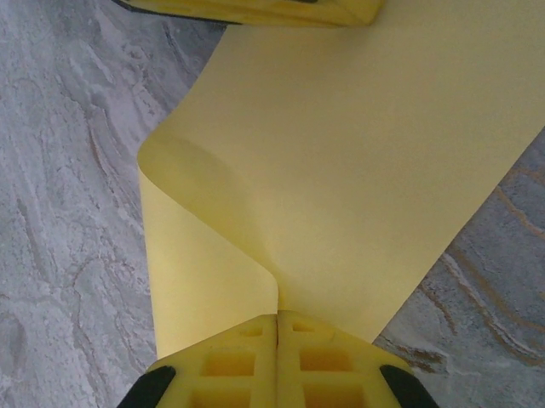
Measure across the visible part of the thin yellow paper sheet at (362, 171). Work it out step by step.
Physical size: about 11.7 cm
Edges: (141, 188), (515, 160)
Apparent size = sqrt((515 - 141)^2 + (188 - 160)^2) = 375 px
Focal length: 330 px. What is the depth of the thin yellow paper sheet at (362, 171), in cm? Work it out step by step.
Distance = focal length * physical size / apparent size = 330 * 11.7 / 375 = 10.3 cm
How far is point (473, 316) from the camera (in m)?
0.081
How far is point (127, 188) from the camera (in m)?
0.133
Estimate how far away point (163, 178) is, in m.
0.120
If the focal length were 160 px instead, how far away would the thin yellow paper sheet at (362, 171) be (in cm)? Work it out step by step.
Distance = focal length * physical size / apparent size = 160 * 11.7 / 375 = 5.0 cm
